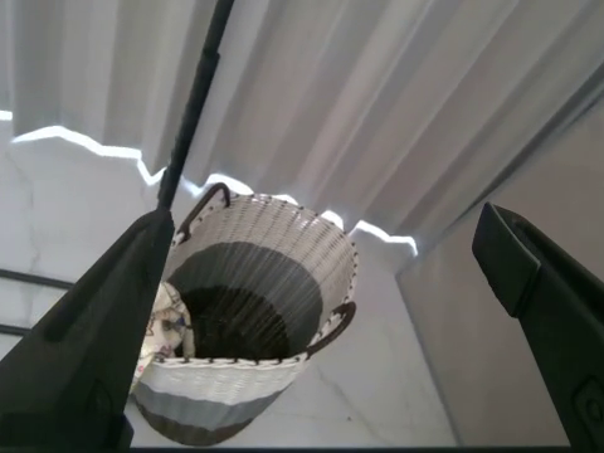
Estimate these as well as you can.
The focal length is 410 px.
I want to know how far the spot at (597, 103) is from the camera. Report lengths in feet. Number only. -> 3.9
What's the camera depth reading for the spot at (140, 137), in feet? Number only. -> 4.6
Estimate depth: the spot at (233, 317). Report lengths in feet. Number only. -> 3.5
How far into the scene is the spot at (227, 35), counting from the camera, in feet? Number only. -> 3.7
